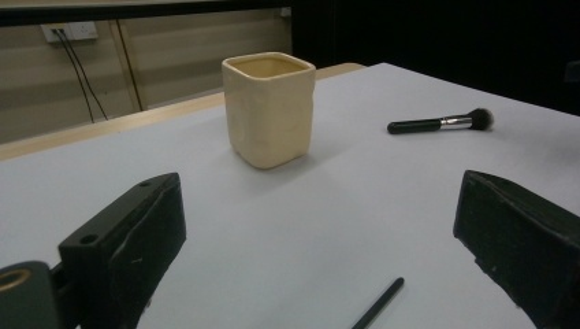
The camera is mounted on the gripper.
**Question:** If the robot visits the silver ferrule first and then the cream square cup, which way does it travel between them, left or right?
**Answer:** left

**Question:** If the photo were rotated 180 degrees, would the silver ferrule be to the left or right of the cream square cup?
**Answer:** left

